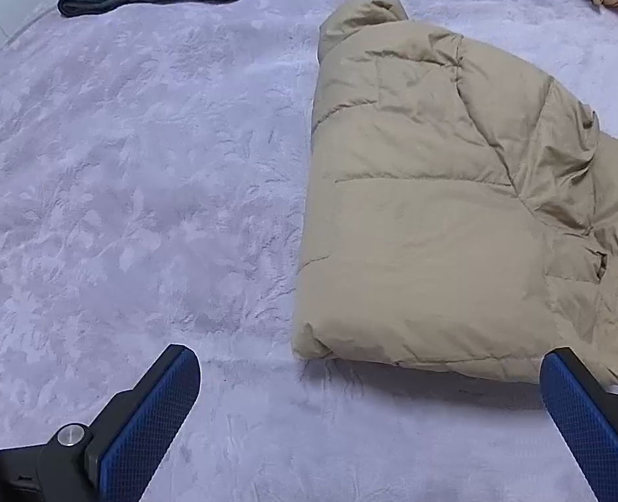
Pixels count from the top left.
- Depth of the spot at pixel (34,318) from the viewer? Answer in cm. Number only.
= 35.7
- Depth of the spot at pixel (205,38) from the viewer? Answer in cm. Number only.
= 49.3
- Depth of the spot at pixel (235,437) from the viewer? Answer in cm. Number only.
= 29.7
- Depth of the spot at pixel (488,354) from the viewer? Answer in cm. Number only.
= 22.5
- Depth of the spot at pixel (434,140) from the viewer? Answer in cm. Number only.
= 27.8
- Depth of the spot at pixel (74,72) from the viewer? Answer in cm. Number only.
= 51.4
